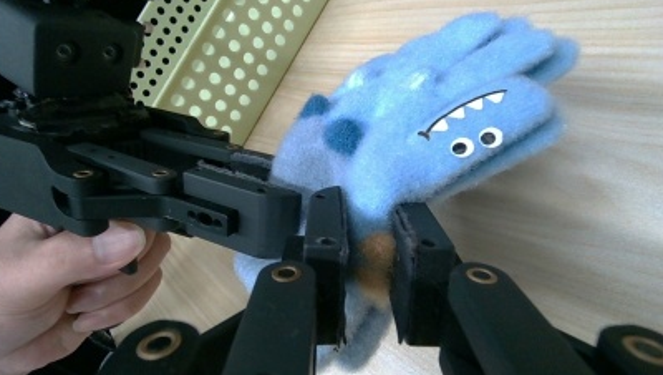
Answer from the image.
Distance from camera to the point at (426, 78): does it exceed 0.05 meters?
Yes
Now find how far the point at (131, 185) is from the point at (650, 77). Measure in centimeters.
Looks like 20.3 centimeters.
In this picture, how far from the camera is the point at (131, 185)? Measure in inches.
I'd estimate 4.7 inches.
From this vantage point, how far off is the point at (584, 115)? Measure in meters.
Depth: 0.157 meters.
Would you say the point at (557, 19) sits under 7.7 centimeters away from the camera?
No
